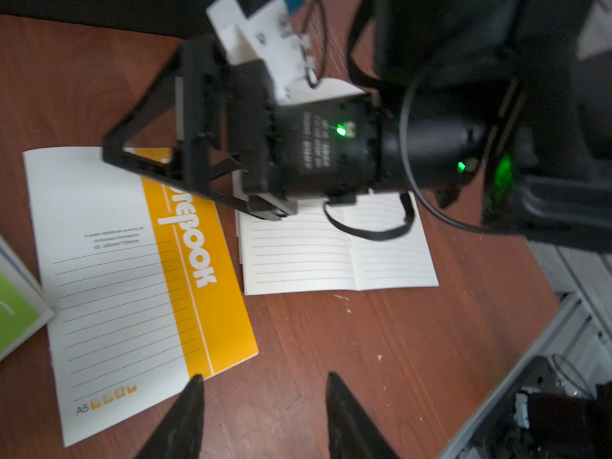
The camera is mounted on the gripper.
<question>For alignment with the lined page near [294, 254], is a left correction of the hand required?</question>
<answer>No</answer>
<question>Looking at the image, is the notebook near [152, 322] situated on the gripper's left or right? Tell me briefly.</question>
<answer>My answer: left.</answer>
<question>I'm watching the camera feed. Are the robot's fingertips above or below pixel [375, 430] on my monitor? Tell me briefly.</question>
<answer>The robot's fingertips appear above pixel [375, 430] in the photo.</answer>
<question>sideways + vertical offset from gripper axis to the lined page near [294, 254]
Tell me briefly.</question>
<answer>Go 28 mm to the right and 48 mm down.</answer>
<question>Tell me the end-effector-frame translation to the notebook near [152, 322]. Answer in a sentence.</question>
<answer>Go 91 mm to the left, 60 mm down and 91 mm forward.</answer>
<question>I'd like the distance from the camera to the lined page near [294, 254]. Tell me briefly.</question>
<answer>It's about 267 mm away.</answer>
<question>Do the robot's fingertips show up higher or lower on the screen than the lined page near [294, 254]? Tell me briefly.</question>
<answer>The robot's fingertips are lower in the photo.</answer>
